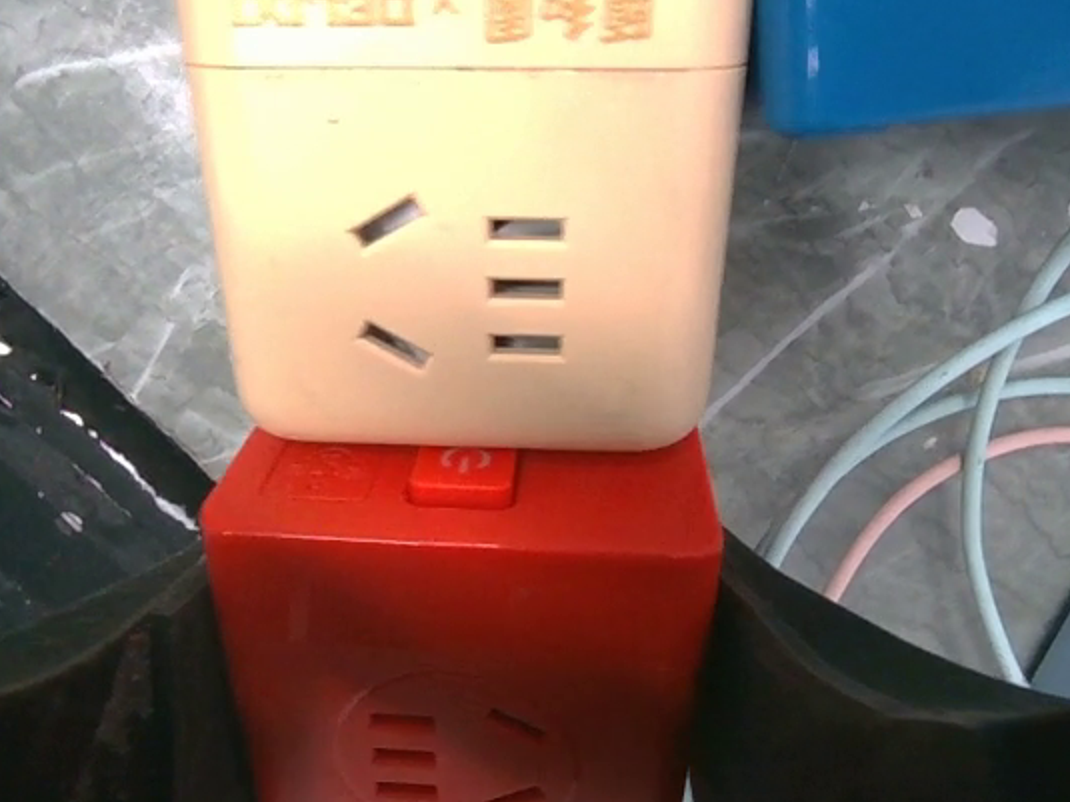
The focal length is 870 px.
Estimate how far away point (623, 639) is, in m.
0.096
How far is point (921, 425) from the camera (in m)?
0.153
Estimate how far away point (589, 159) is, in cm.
8.4
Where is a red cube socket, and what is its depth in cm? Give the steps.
Position in the image: (465, 591)
Edges: (229, 657), (699, 661)
Size in the image = sqrt((699 - 229)^2 + (661 - 657)^2) = 470 px
Physical size ≈ 5.5 cm
Distance from the camera = focal length * physical size / size in the image = 870 * 5.5 / 470 = 10.2 cm
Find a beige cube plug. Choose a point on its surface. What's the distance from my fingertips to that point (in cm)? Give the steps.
Where the fingertips would meet: at (480, 517), depth ≈ 14.9 cm
Beige cube plug: at (465, 91), depth ≈ 8.1 cm
Ahead = object depth - fingertip depth = 8.1 - 14.9 = -6.8 cm
Right of the fingertips ≈ 0.1 cm
Down from the fingertips ≈ -4.8 cm
Distance = sqrt(ahead^2 + right^2 + down^2) = sqrt((-6.8)^2 + 0.1^2 + (-4.8)^2) = 8.3 cm
